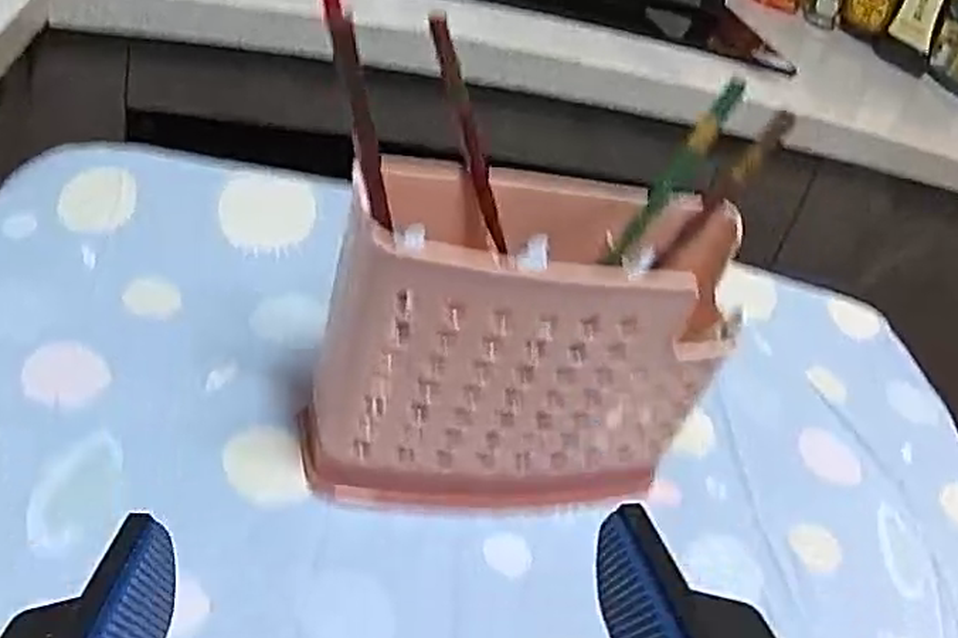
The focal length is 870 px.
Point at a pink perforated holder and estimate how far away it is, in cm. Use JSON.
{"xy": [468, 375], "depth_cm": 35.2}
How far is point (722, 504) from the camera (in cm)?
43.6
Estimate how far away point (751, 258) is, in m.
0.918
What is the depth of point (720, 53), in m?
0.861
